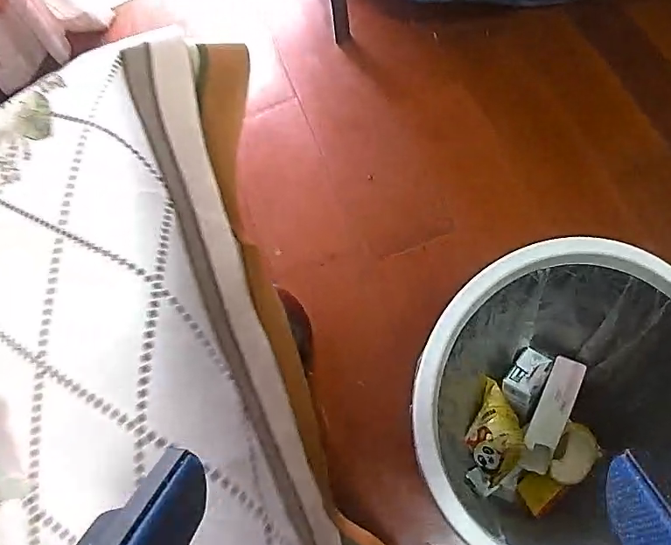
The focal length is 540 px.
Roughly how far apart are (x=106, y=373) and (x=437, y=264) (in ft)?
1.740

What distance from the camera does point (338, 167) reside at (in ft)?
2.497

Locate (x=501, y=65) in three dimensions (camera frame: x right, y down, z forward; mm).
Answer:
(257, -336, 790)

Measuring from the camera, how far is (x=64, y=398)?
208 millimetres

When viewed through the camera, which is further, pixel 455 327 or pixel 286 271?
pixel 286 271

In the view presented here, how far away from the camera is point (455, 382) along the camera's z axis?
414mm

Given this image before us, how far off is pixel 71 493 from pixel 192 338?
0.284 feet

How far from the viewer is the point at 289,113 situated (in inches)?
31.99

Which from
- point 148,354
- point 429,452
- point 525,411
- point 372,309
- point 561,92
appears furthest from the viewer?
point 561,92

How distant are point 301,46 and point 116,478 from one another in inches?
32.18

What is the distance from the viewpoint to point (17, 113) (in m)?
0.281

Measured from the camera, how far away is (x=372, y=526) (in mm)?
577

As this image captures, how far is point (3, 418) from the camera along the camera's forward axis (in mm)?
209

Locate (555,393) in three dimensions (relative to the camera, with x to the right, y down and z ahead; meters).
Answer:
(0.222, 0.122, 0.504)

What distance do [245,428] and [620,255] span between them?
0.296 m

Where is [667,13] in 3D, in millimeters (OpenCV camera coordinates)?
(608, -509, 797)

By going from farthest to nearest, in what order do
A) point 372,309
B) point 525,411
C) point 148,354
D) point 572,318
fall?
point 372,309, point 525,411, point 572,318, point 148,354

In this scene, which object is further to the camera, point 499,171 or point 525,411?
point 499,171

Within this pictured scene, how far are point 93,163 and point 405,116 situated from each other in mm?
599

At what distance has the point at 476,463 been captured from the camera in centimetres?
50.9

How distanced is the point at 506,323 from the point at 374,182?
359 millimetres

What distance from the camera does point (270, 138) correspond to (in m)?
0.800

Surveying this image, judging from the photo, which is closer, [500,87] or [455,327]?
[455,327]
